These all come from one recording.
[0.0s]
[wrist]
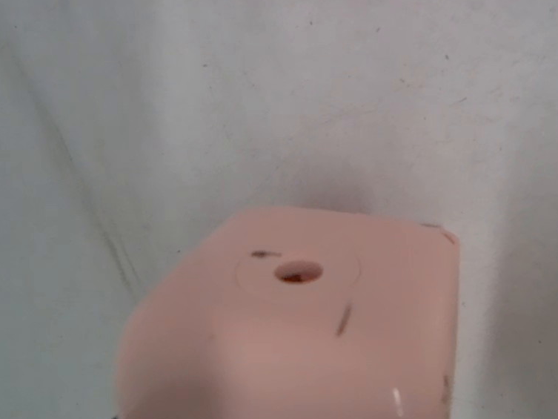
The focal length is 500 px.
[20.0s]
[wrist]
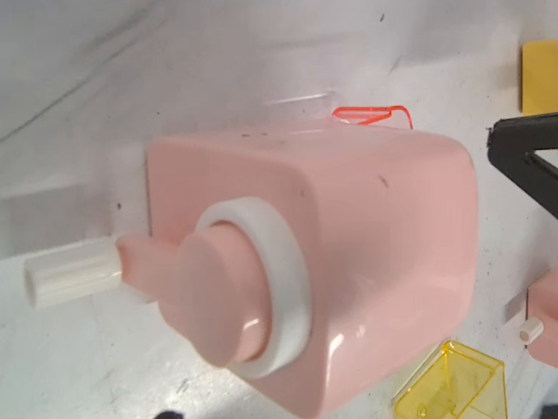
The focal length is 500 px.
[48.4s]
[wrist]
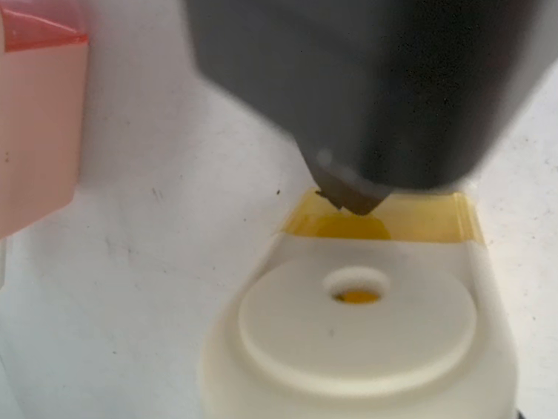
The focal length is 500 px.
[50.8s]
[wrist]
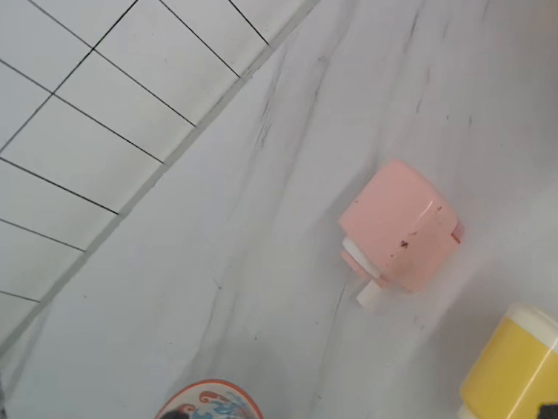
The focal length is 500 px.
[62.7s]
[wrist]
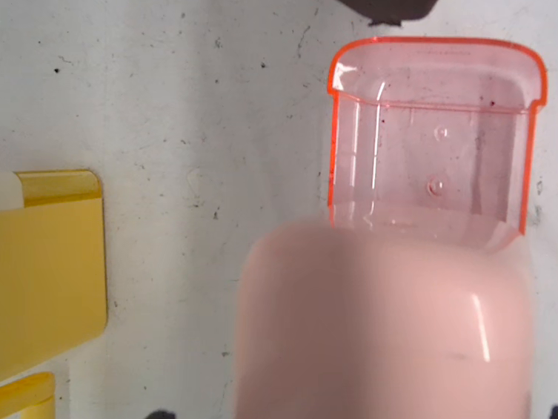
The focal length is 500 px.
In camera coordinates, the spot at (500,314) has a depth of 0.072 meters.
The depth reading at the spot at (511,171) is 0.139 meters.
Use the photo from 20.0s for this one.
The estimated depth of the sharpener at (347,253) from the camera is 0.103 meters.
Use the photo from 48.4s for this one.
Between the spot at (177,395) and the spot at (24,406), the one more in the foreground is the spot at (177,395).
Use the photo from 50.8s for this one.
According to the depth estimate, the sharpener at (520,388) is 0.247 meters from the camera.
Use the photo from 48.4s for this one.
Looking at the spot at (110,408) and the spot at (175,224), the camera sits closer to the spot at (175,224).
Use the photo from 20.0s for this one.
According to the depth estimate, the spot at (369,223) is 0.107 meters from the camera.
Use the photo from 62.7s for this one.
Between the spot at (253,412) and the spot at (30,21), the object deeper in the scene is the spot at (30,21).
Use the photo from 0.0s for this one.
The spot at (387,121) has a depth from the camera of 0.128 meters.
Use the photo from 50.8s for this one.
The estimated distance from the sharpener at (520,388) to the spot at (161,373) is 0.321 meters.
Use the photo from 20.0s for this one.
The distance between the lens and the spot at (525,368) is 0.392 meters.
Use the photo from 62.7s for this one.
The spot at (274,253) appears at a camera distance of 0.084 meters.
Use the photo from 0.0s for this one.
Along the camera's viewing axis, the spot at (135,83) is 0.148 meters out.
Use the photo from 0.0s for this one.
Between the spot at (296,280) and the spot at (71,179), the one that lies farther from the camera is the spot at (71,179).
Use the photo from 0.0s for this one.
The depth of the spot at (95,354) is 0.189 meters.
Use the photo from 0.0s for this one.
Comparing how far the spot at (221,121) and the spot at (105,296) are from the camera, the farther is the spot at (105,296).
